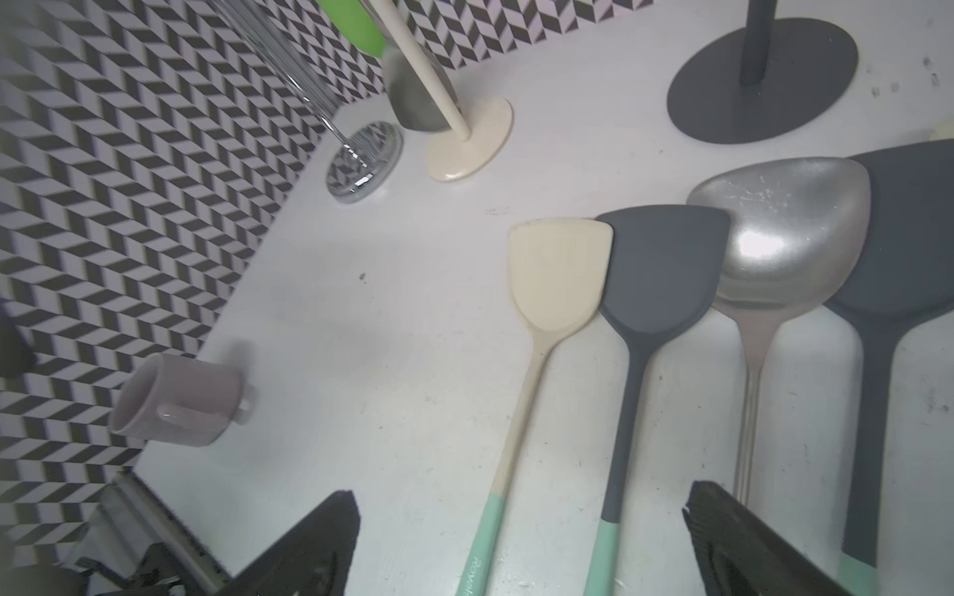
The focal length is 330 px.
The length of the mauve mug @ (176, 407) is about 154 mm.
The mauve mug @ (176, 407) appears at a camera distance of 389 mm.
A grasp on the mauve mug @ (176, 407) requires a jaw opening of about 103 mm.
